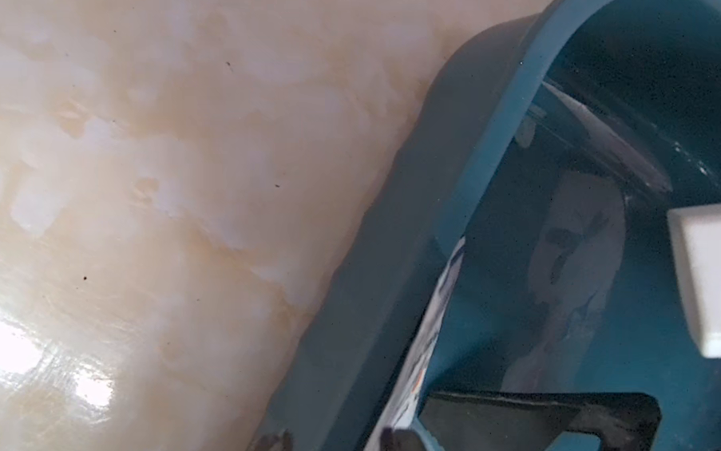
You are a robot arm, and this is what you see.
[request] Which is the more distant of the spot at (89, 409) and the spot at (457, 416)?
[A] the spot at (457, 416)
[B] the spot at (89, 409)
[reply] [A]
[request] Which is the more distant of the spot at (269, 439) and the spot at (289, 152)?
[A] the spot at (269, 439)
[B] the spot at (289, 152)
[reply] [B]
[request] Which is the more distant of the spot at (623, 163) and the spot at (180, 314)?
[A] the spot at (623, 163)
[B] the spot at (180, 314)
[reply] [A]
[request] The spot at (90, 49) is how far from the camera?
[A] 14.8 cm
[B] 6.8 cm
[reply] [A]
[request] Estimate, in the real 3D scene, the distance from the spot at (623, 163) to the spot at (289, 152).
[A] 31.1 cm
[B] 14.7 cm
[C] 65.9 cm
[reply] [B]
